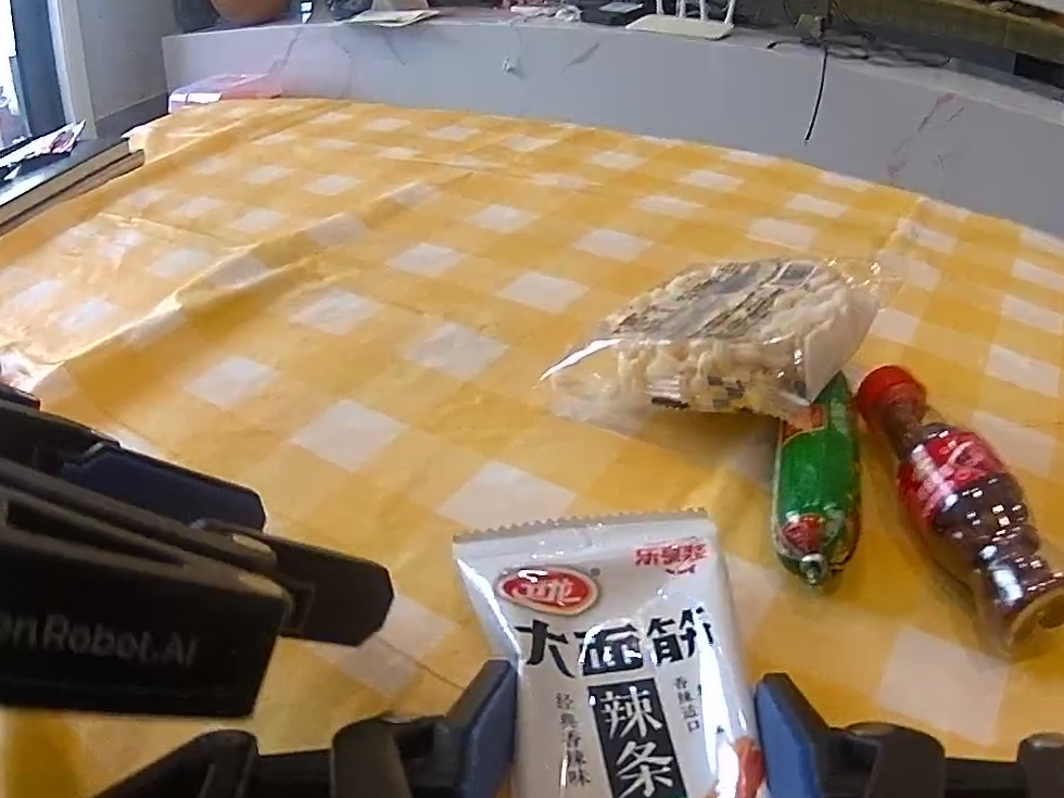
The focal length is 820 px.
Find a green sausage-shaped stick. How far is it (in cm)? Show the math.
Pixel: (814, 479)
Edge pixels: (773, 480), (860, 483)
Span in the image = √((860 - 773)² + (483 - 480)²) = 87 px
Real span ≈ 2.3 cm
Depth = focal length × real span / span in the image = 820 × 2.3 / 87 = 21.7 cm
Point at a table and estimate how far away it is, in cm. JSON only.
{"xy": [326, 327], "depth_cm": 29.6}
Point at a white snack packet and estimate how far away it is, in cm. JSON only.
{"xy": [618, 687], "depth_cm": 13.8}
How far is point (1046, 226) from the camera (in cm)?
126.1
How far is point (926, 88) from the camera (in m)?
1.22
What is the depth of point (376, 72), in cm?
166.2
